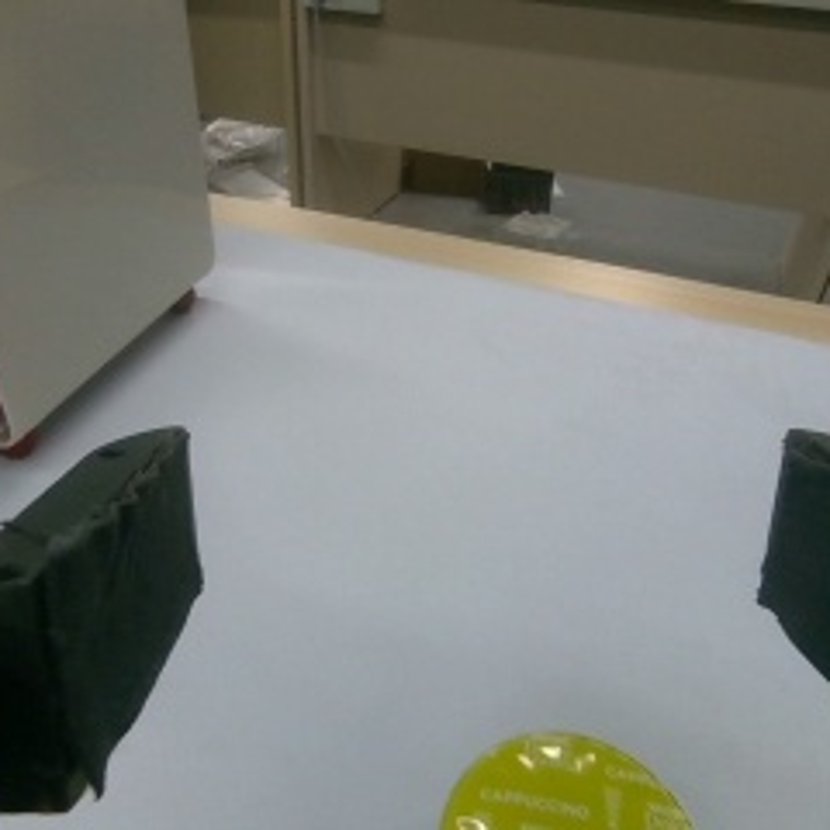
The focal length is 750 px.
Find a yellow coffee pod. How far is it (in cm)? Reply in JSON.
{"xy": [568, 786], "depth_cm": 15.7}
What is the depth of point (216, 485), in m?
0.281
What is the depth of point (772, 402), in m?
0.340
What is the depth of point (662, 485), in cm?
29.1
